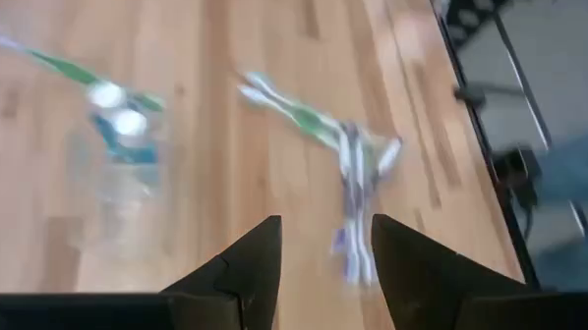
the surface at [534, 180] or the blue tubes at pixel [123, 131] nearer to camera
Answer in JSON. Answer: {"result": "blue tubes at pixel [123, 131]"}
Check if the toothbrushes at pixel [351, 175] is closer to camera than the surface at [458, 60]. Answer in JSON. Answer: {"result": true}
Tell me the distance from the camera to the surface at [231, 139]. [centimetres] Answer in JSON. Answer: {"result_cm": 36.1}
